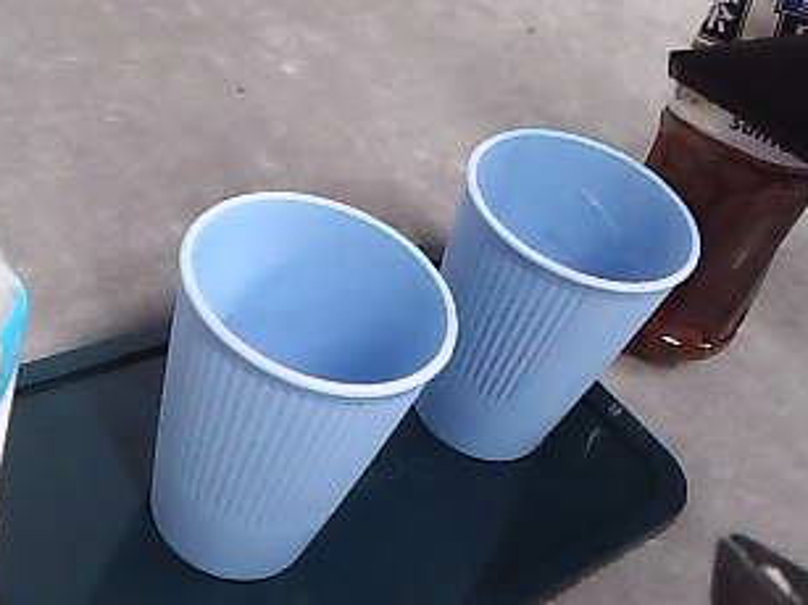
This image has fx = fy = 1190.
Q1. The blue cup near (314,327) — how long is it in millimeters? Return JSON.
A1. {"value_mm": 121}

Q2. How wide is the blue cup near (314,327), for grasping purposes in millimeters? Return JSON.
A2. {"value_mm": 72}

